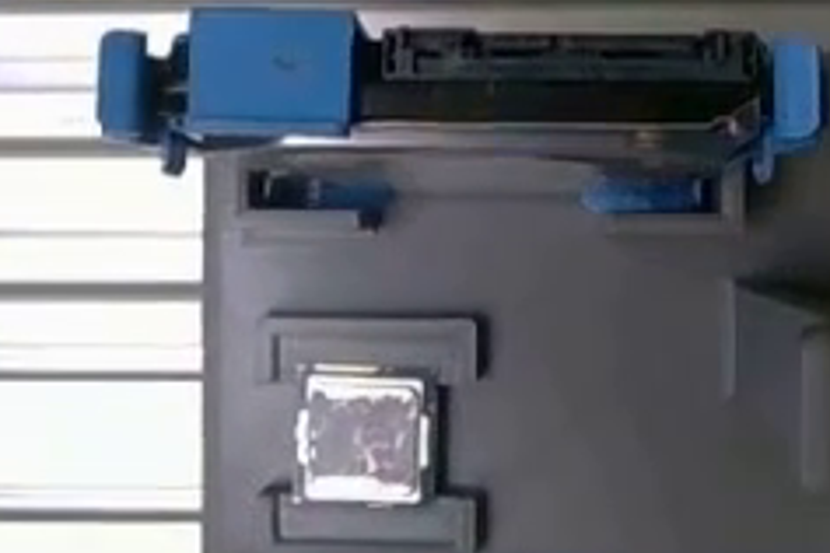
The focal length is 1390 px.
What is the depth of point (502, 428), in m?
0.371
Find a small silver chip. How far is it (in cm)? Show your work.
Position in the image: (365, 421)
Edges: (299, 435), (432, 435)
Size in the image = 432 - 299 = 133 px
Actual size: about 3.5 cm
Distance from the camera = focal length * actual size / size in the image = 1390 * 3.5 / 133 = 36.6 cm
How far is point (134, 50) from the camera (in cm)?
21.4
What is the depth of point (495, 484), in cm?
37.1
